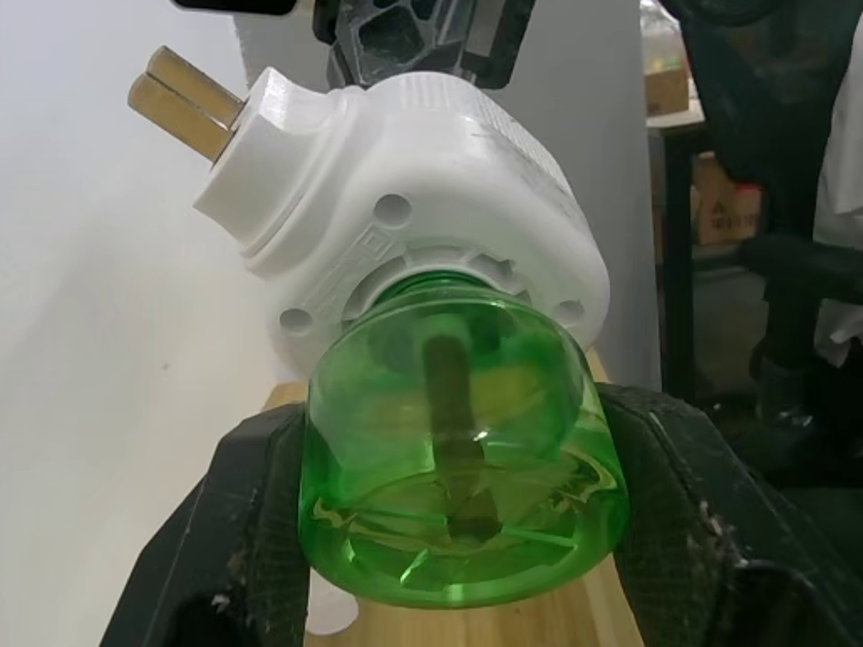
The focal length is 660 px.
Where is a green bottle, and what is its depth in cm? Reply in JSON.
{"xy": [463, 486], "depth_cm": 8.1}
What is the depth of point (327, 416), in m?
0.089
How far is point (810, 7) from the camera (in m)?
0.824
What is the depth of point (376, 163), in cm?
9.8
